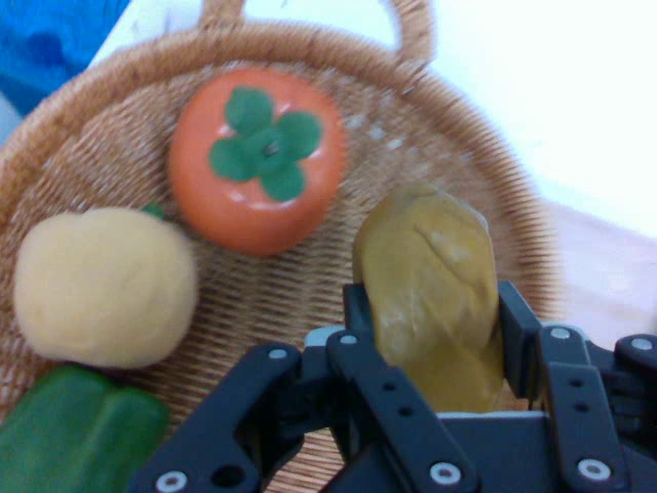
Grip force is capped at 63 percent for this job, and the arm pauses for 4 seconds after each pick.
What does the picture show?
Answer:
A black gripper holds a lumpy yellow-brown object over a woven basket that contains an orange persimmon-like fruit, a pale yellow lumpy item and a shiny green item like a bell pepper.
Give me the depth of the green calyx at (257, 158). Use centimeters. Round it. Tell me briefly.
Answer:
Approximately 28 cm.
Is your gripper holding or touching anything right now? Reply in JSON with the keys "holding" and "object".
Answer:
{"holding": true, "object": "lumpy yellow-brown item, like a potato"}
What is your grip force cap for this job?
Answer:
63 percent
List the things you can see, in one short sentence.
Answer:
I see a woven basket, an orange fruit with a green top, a pale yellow lumpy item, a green pepper-like item, a yellow-brown lumpy item, a black gripper and something blue in the corner.
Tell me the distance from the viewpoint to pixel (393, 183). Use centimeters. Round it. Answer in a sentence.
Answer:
I'd say 35 cm.
